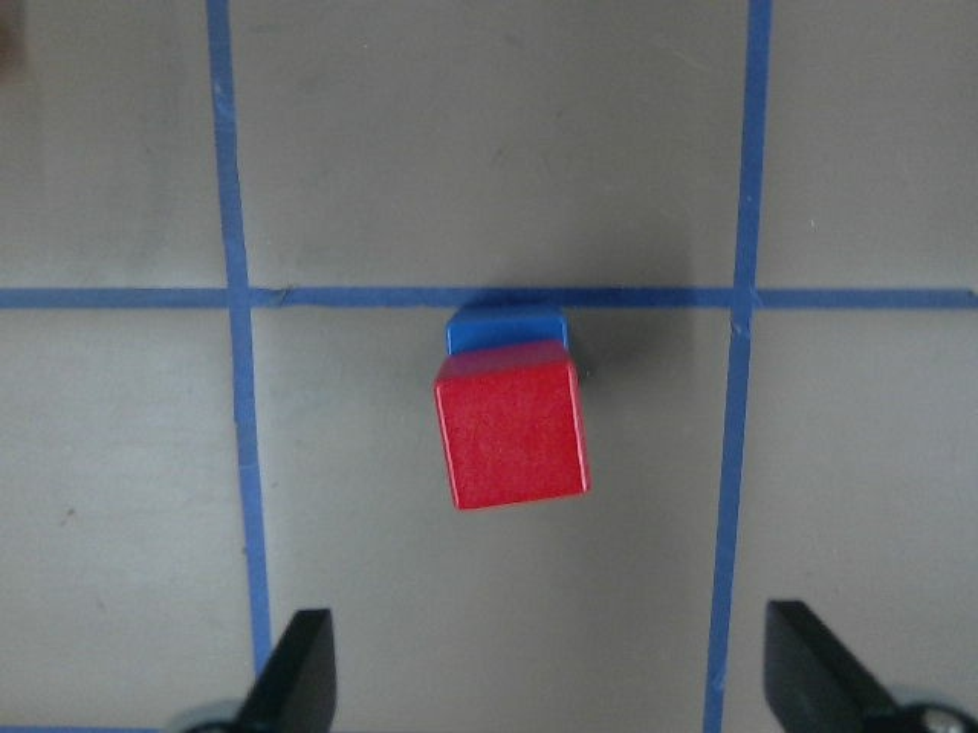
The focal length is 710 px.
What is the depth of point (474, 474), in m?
0.25
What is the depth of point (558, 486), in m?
0.25
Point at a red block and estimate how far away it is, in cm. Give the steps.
Position in the image: (508, 400)
Endpoints: (500, 348), (522, 501)
Apparent size = sqrt((522 - 500)^2 + (501 - 348)^2) = 155 px
Physical size: about 5.9 cm
Distance = focal length * physical size / apparent size = 710 * 5.9 / 155 = 27.0 cm
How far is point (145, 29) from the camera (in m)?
0.31
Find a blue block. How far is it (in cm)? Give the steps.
Position in the image: (474, 329)
Endpoints: (447, 332), (566, 325)
Apparent size = sqrt((566 - 447)^2 + (332 - 325)^2) = 119 px
Physical size: about 4.9 cm
Distance = focal length * physical size / apparent size = 710 * 4.9 / 119 = 29.2 cm
